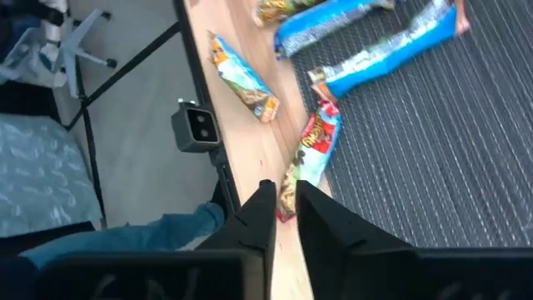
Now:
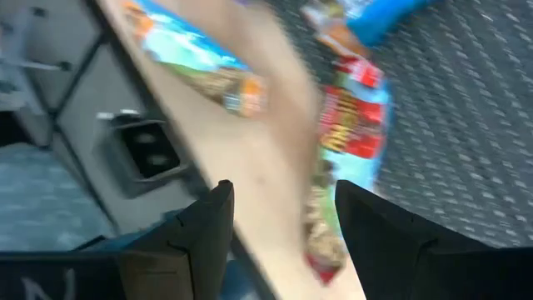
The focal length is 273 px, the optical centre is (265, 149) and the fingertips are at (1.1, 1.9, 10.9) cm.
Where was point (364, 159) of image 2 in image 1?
[321, 153]
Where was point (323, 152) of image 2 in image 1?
[301, 146]
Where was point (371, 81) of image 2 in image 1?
[332, 114]
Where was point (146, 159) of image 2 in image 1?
[200, 131]
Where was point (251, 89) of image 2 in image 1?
[271, 105]
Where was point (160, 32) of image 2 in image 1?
[229, 62]
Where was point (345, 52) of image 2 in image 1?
[324, 98]
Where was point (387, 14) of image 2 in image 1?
[346, 84]
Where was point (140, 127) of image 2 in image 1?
[199, 112]
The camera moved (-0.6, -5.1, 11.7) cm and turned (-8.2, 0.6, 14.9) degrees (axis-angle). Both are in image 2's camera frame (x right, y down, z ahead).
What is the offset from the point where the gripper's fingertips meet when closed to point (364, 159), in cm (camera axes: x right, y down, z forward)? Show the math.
In image 1: (321, 153)
Lens distortion: small
Corrected for the turn = (321, 153) rotated by (8.2, -0.6, -14.9) degrees = (313, 100)
Parallax in y = 100 - 159 = -59 px
Pixels from centre = 100 - 149 = -49 px
Depth = (focal length × move down - pixels from centre × move ahead) / parallax = (273 × (-5.1) - (-49) × 11.7) / (-59) = (-1392.3 - (-573.3)) / (-59) = -819 / (-59) = 13.9 cm
Right of the camera = (x - centre x) × depth / focal length = (364 - 265) × 13.9 / 273 = 5.0 cm
Down from the camera = (y - centre y) × depth / focal length = (159 - 149) × 13.9 / 273 = 0.5 cm
Offset = (right, down, depth) - fingertips = (5.0, 0.5, 13.9) - (1.1, 1.9, 10.9) = (3.9, -1.4, 3.0) cm
Is that point where the fingertips would close? no
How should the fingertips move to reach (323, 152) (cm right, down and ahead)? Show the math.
In image 1: (301, 146)
Lens distortion: small
Corrected for the turn = (301, 146) rotated by (8.2, -0.6, -14.9) degrees = (292, 98)
Parallax in y = 98 - 152 = -54 px
Pixels from centre = 98 - 149 = -51 px
Depth = (focal length × move down - pixels from centre × move ahead) / parallax = (273 × (-5.1) - (-51) × 11.7) / (-54) = (-1392.3 - (-596.7)) / (-54) = -795.6 / (-54) = 14.7 cm
Right of the camera = (x - centre x) × depth / focal length = (323 - 265) × 14.7 / 273 = 3.1 cm
Down from the camera = (y - centre y) × depth / focal length = (152 - 149) × 14.7 / 273 = 0.2 cm
Offset = (right, down, depth) - fingertips = (3.1, 0.2, 14.7) - (1.1, 1.9, 10.9) = (2.0, -1.7, 3.8) cm
Is that point where the fingertips would close? no
